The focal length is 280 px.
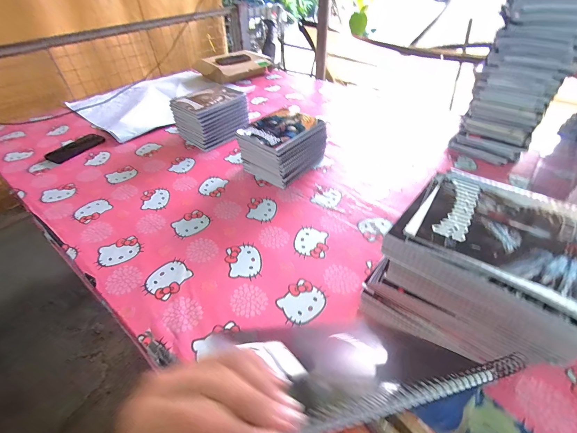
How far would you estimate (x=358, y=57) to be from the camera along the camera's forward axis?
175.3 cm

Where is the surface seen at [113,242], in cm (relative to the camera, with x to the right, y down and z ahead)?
(-37.8, 5.6, 60.1)

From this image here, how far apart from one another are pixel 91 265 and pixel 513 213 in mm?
705

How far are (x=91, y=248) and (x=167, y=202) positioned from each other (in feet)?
0.631

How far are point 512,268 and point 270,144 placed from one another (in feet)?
1.748

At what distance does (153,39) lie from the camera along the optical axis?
4.618ft

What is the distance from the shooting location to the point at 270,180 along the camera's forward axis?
753 mm

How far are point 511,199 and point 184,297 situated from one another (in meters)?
0.516

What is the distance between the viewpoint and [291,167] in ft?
2.367

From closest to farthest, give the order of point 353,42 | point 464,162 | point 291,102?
point 464,162 < point 291,102 < point 353,42

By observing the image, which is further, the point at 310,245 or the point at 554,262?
the point at 310,245

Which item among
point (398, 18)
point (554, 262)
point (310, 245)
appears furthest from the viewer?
point (398, 18)

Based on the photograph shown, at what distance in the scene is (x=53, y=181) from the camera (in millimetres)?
775

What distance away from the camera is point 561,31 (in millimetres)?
619

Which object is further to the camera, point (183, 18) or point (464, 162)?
point (183, 18)

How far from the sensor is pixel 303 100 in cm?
121.4

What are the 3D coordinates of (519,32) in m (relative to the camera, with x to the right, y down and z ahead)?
(0.549, -0.437, 0.658)

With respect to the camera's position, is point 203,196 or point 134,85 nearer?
point 203,196

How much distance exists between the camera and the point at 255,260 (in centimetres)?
56.3

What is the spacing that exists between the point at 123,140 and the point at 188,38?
0.829 metres

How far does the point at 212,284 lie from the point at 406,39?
240.0cm

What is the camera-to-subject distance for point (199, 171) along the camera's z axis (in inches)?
31.77

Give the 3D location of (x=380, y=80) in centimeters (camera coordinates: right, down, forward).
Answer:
(58.2, -85.5, 175.1)
